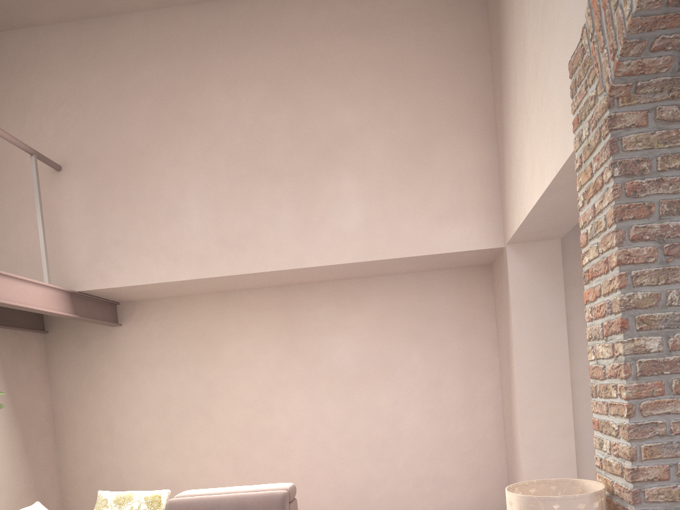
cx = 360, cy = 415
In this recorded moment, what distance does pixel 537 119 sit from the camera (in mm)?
3147

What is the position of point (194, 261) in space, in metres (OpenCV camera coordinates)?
(-1.27, -1.18, 4.61)

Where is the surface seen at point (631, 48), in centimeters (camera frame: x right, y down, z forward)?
(87, -118, 194)

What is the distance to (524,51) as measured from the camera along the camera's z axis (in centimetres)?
330

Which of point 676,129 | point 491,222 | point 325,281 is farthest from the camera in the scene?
point 325,281

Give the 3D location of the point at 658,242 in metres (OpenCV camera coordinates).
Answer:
(1.05, -0.61, 2.12)

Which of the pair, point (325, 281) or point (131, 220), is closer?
point (131, 220)

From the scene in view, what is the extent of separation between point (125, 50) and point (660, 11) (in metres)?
4.13

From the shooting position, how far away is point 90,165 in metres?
4.63

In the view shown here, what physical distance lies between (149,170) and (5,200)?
1.18m

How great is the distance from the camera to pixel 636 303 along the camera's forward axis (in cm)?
214

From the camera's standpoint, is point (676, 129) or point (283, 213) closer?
point (676, 129)

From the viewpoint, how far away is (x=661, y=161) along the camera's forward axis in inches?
82.8

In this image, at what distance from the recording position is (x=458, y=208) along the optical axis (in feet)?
14.5

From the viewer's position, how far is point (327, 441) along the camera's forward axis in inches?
209

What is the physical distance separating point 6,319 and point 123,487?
171 cm

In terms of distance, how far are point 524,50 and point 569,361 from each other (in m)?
2.06

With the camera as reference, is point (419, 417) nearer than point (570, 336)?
No

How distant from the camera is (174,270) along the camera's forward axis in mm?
4626

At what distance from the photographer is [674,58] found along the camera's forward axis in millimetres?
1981

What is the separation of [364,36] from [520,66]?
1.53 metres

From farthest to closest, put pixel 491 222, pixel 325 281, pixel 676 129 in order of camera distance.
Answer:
pixel 325 281
pixel 491 222
pixel 676 129

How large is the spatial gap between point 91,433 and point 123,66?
3.02 m
